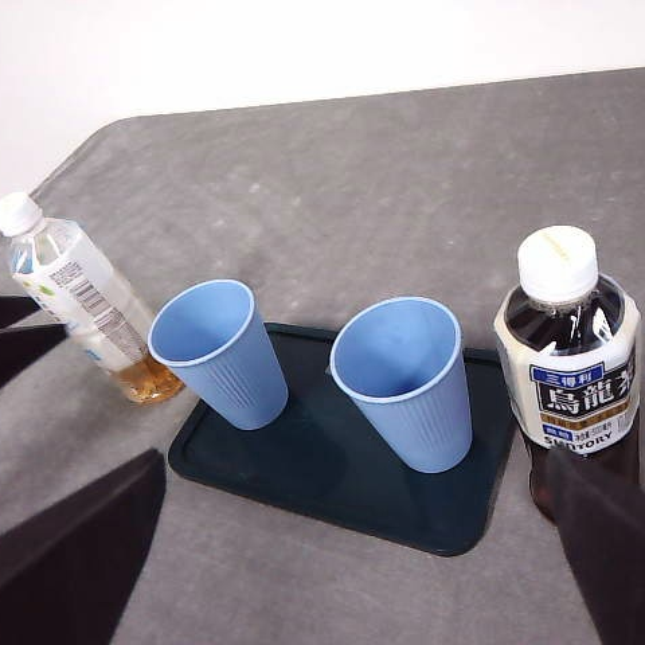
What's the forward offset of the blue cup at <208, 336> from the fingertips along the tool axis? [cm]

34.0 cm more.

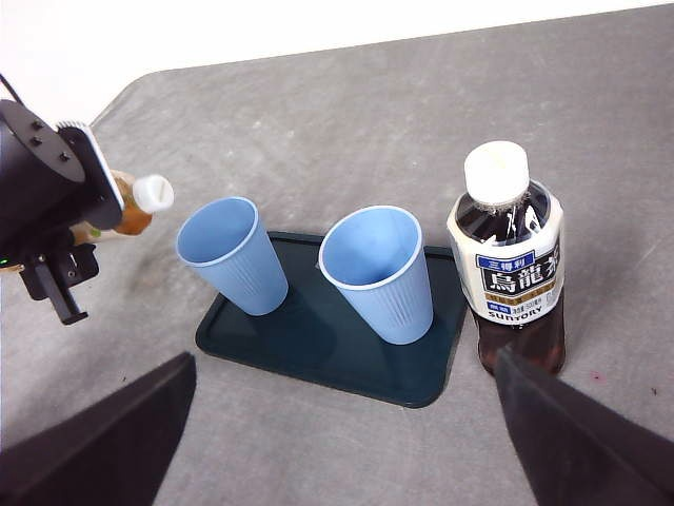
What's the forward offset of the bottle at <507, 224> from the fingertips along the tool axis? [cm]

13.1 cm more.

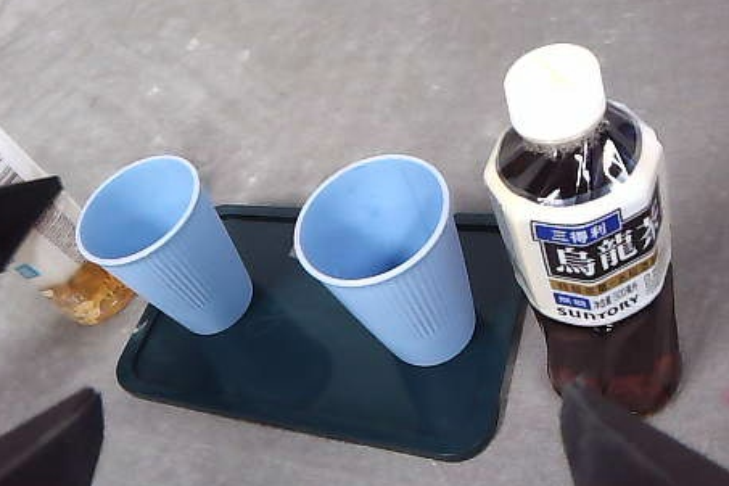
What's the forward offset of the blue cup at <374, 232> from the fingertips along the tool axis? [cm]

28.5 cm more.

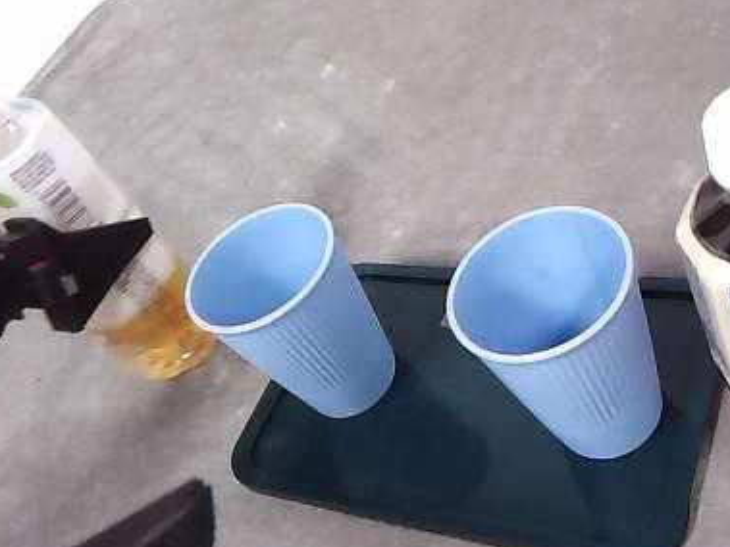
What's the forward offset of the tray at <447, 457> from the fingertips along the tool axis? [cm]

28.6 cm more.

